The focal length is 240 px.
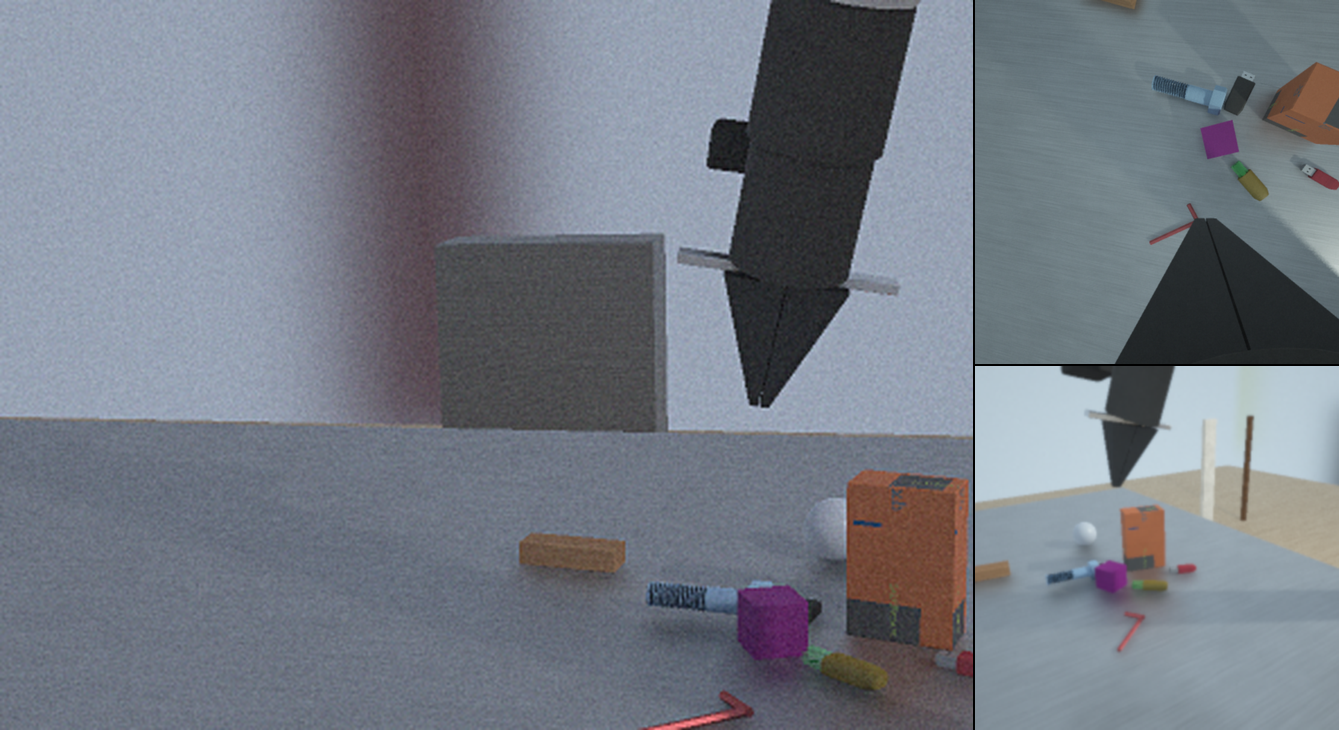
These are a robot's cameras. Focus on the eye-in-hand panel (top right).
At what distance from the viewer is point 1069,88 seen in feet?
0.947

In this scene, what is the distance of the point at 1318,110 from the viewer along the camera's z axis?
0.153 meters

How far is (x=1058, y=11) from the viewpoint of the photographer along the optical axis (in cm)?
27.5

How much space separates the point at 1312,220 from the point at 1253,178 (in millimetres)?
84

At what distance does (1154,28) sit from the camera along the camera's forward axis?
0.255m

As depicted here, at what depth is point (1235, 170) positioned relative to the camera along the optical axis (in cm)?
25.4

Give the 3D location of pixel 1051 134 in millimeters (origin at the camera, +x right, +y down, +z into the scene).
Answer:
(-132, -60, 305)

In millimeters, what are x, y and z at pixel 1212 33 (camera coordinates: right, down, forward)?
(58, -155, 243)

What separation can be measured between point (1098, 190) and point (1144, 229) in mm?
76

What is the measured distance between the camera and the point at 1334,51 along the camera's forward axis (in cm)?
22.2

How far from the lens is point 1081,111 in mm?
291

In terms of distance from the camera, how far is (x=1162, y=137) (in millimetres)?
274

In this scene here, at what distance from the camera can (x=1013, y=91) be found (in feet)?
1.003

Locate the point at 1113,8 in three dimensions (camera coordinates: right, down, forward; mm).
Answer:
(-47, -191, 261)
